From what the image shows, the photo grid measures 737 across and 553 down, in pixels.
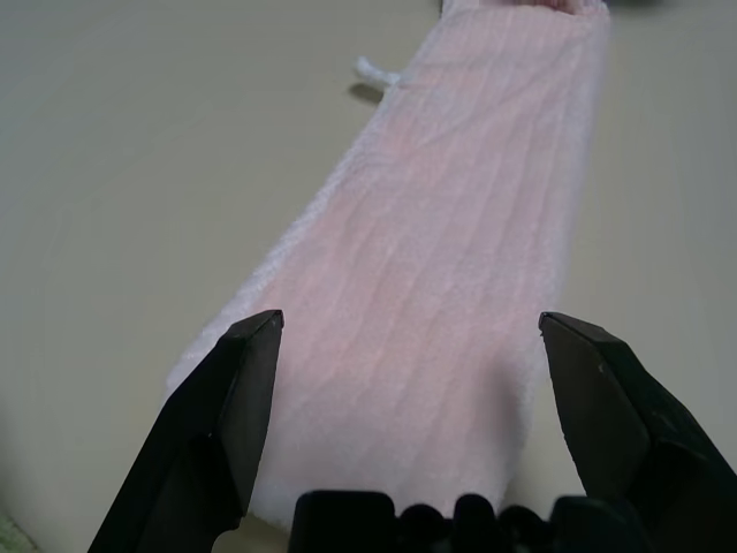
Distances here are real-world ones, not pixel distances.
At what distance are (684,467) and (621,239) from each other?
15.7cm

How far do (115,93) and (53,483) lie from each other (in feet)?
0.943

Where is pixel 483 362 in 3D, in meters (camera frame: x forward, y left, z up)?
(0.171, -0.043, -0.030)

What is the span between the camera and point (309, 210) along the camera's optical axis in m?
0.224

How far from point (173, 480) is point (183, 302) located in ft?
0.490

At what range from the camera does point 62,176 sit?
0.901 ft

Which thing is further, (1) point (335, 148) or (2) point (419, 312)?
(1) point (335, 148)

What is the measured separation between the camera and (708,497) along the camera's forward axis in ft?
0.212

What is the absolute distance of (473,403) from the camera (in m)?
0.162

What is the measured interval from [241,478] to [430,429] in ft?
0.290

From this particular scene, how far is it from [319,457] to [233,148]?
0.649 feet

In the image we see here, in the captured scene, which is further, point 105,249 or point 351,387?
point 105,249

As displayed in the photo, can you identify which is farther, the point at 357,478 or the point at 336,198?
the point at 336,198

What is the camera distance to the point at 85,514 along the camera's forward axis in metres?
0.150

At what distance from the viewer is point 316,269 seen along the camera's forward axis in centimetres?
19.9

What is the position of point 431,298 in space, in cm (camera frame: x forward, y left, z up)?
(19.1, -2.6, -0.7)

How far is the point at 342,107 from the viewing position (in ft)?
0.950

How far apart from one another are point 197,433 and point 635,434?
0.071 meters

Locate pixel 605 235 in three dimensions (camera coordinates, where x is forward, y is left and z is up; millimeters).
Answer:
(204, -107, 22)

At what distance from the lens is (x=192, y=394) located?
0.262 ft

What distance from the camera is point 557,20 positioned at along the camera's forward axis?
33.6cm
